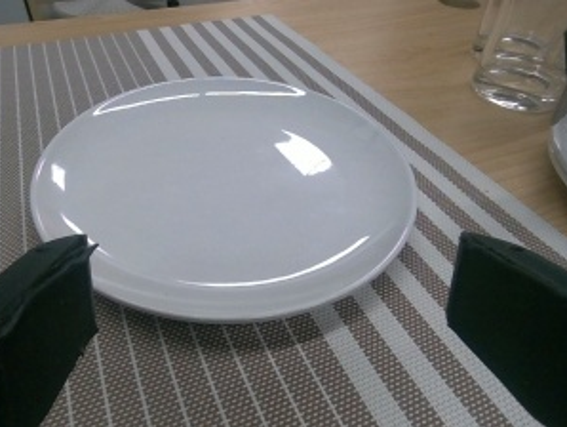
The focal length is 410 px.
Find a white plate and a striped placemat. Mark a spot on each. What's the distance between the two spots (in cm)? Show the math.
White plate: pixel (233, 183), depth ≈ 23.3 cm
Striped placemat: pixel (351, 378), depth ≈ 15.9 cm
Difference across the image ≈ 9.4 cm
Depth difference = 23.3 − 15.9 = 7.4 cm
Straight-line distance = √(difference across the image² + depth difference²) = √(9.4² + 7.4²) = 12.0 cm
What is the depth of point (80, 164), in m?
0.234
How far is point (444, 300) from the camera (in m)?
0.185
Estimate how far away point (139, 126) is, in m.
0.266
